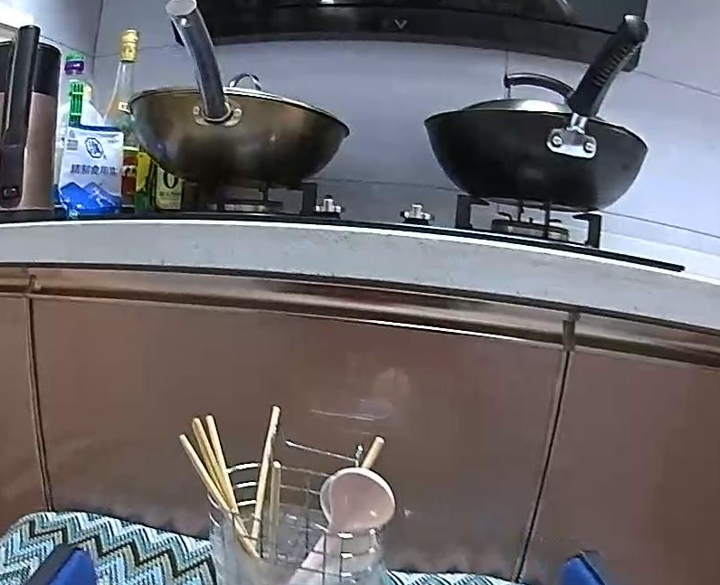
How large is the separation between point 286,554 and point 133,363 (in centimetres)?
26.3

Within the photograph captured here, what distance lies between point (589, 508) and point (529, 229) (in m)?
0.389

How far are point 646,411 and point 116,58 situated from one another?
123.0 centimetres

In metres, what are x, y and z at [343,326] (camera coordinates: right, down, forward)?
(-0.015, 0.031, 0.509)

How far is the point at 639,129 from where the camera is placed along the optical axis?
3.201 feet

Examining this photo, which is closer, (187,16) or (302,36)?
(187,16)

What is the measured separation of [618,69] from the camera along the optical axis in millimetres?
492

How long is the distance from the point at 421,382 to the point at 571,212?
0.387m

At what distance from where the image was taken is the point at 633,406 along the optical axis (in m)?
0.480

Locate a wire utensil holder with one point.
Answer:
(301, 573)

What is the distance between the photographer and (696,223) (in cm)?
97.8

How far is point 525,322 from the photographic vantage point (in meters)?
0.486

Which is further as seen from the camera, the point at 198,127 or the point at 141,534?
the point at 198,127

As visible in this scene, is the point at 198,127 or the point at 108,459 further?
the point at 198,127

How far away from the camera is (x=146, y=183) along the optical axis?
96.6 cm

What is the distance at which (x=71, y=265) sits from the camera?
54.3 centimetres

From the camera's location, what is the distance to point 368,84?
3.424ft

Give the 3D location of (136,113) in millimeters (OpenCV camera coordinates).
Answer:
(-311, -267, 727)

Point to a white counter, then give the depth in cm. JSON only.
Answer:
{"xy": [317, 251], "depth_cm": 49.7}

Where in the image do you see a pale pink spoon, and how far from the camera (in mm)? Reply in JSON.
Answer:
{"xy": [359, 504], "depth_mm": 380}
